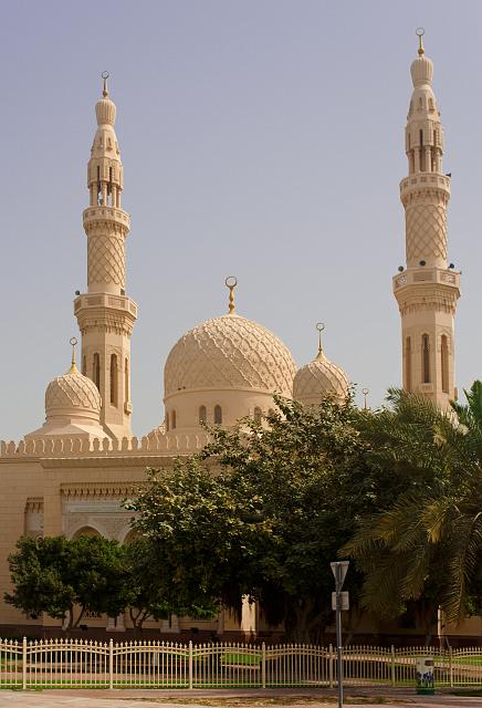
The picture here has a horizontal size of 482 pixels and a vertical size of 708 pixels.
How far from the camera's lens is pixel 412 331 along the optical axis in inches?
1638

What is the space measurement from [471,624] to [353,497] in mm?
14742

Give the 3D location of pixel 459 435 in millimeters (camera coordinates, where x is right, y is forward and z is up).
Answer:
(3952, 21250, -1471)

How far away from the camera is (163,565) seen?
2470cm

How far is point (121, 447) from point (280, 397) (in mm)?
10491

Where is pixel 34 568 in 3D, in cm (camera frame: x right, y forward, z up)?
(-561, 3197, -582)

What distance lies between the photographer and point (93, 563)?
31859 mm

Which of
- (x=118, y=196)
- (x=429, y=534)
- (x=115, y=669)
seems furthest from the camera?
(x=118, y=196)

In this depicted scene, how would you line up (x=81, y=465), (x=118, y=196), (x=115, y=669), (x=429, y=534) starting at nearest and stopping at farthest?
(x=429, y=534) < (x=115, y=669) < (x=81, y=465) < (x=118, y=196)

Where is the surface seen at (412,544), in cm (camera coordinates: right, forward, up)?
(288, 1967, -320)

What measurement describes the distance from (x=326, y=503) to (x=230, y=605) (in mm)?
3462

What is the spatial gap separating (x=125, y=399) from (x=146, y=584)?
2081cm

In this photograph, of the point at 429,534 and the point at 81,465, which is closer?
the point at 429,534

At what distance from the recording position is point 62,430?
40656 millimetres

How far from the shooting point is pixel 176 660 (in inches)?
853

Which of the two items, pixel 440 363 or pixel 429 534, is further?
pixel 440 363

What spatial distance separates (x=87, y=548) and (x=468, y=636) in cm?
1200

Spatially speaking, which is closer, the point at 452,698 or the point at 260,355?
the point at 452,698

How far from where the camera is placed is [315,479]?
25156 mm

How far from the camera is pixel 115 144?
48344 mm

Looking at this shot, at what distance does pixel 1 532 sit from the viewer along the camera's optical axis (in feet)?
127

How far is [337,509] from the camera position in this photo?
2406 cm

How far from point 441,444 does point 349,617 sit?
6178mm
